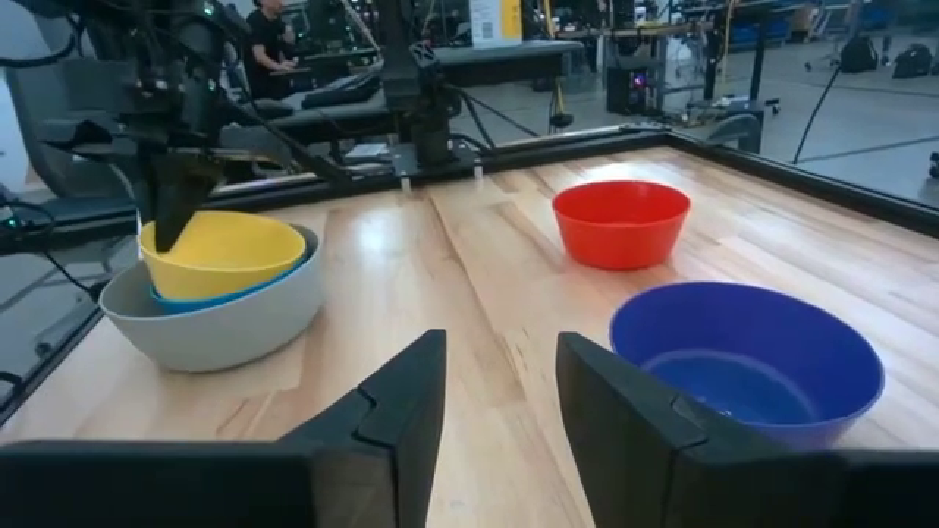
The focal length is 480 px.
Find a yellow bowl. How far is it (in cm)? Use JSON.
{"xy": [236, 248], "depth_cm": 41.3}
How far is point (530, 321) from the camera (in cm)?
37.2
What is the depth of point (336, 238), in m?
0.568
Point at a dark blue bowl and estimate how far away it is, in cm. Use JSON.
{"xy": [738, 343], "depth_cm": 30.0}
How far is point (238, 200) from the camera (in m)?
0.710
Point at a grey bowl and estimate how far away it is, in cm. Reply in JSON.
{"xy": [207, 339], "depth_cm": 31.6}
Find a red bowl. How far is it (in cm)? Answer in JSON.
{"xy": [602, 207], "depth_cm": 50.1}
